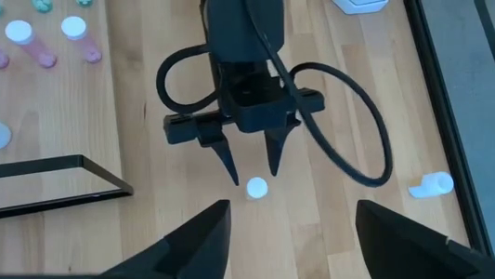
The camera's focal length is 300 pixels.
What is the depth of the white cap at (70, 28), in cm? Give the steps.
True span ≈ 2.7 cm
Opposite edges: (61, 28), (86, 28)
Span in the image = 86 - 61 = 25 px
Depth = focal length · true span / span in the image = 300 · 2.7 / 25 = 32.4 cm
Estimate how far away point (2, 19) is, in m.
0.395
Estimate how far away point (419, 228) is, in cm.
8.2
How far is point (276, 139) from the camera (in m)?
0.354
